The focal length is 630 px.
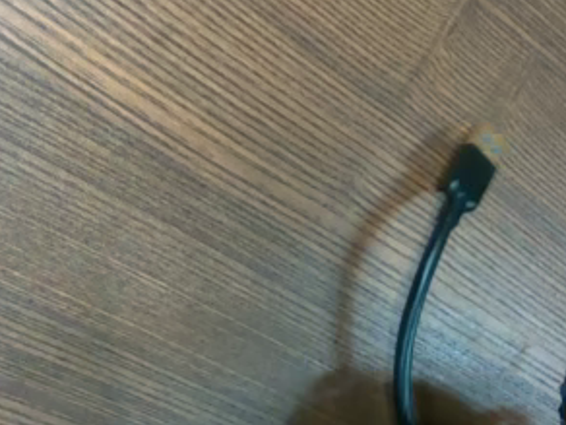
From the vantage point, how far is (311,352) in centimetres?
21.7

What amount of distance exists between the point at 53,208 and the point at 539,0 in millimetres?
180

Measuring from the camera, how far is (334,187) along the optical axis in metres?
0.208

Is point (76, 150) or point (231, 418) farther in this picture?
point (231, 418)

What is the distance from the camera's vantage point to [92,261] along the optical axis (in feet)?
0.605

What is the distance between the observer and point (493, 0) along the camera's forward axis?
215 mm

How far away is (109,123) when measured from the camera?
7.03 inches

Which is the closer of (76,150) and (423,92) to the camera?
(76,150)

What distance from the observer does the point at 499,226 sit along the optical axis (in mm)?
235

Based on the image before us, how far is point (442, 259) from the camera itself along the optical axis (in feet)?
0.750

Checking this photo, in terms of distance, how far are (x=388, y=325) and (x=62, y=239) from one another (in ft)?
0.375

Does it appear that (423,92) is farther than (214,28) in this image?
Yes

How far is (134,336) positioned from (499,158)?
0.141m

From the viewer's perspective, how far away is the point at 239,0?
18.5 cm

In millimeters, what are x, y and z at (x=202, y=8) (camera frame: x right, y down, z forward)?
(-24, -60, 181)

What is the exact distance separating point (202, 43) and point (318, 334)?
103 mm

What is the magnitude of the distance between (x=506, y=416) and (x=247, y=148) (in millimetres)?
152

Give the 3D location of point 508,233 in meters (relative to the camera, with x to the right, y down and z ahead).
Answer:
(0.084, 0.008, 0.237)

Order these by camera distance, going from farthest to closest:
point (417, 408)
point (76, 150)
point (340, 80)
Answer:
1. point (417, 408)
2. point (340, 80)
3. point (76, 150)

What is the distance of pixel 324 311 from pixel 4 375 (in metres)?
0.100

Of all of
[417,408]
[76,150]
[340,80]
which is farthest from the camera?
[417,408]

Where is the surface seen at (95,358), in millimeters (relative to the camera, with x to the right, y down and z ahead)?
(-56, 43, 191)

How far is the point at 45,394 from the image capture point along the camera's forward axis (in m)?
0.188
